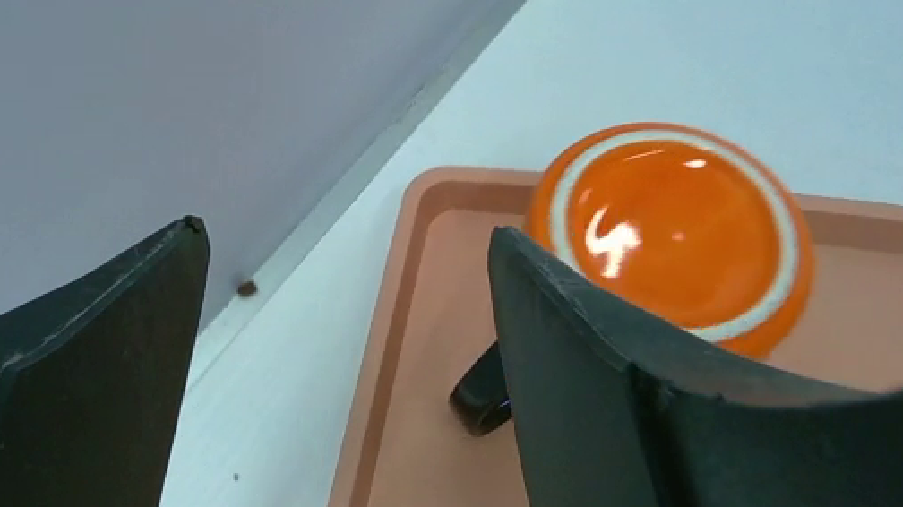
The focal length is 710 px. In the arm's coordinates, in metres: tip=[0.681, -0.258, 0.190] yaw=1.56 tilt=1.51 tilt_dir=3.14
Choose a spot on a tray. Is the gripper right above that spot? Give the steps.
Tray: pixel (429, 500)
Where the gripper would land: (401, 428)
Offset right in the image ≈ 0.009 m
Offset up in the image ≈ -0.025 m
Image right, in the arm's axes = (cos(yaw), sin(yaw)) = (cos(1.56), sin(1.56)) = (0.011, 1.000)
Image up, in the arm's axes = (-sin(yaw), cos(yaw)) = (-1.000, 0.011)
Move = offset right × image right + offset up × image up = 0.009 × (0.011, 1.000) + (-0.025) × (-1.000, 0.011) = (0.025, 0.009) m
Target = tip + move = (0.681, -0.258) + (0.025, 0.009) = (0.706, -0.249) m
Distance to move = √(0.025² + 0.009²) = 0.027 m
Lined up (within 0.02 m)? 0.027 ≥ 0.02, so no
